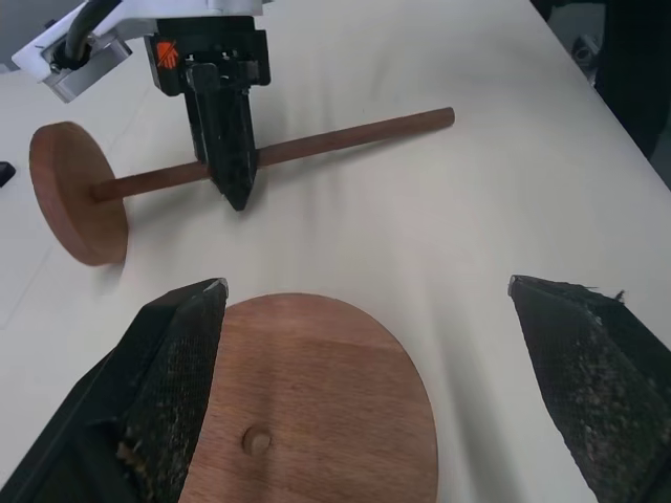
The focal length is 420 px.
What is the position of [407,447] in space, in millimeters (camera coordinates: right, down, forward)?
(26, 70, 149)

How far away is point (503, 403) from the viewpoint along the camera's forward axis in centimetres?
16.0

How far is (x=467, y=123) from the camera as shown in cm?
27.1

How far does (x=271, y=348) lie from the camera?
0.189m

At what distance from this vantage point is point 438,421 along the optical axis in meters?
0.162

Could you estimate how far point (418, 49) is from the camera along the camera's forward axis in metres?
0.353

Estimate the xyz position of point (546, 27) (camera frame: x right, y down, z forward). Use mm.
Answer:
(170, -182, 329)

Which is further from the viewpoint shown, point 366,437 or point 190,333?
point 366,437

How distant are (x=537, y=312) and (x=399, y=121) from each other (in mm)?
199

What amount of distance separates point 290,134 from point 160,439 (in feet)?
0.917

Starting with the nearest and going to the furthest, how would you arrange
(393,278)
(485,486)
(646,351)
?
(646,351) → (485,486) → (393,278)

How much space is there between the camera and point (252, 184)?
25.9 cm

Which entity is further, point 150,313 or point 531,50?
point 531,50

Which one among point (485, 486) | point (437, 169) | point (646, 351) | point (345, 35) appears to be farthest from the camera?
point (345, 35)

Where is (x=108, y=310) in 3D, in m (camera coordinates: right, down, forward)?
(-0.138, 0.035, 0.249)

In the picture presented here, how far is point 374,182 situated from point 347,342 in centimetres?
11.4

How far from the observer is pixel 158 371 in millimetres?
64

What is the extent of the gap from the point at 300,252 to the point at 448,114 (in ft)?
0.432

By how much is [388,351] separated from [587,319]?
11.0 cm

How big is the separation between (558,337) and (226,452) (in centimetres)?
13.4

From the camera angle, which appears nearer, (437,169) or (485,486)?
(485,486)

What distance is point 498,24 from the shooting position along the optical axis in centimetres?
34.9

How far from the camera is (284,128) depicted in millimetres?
325
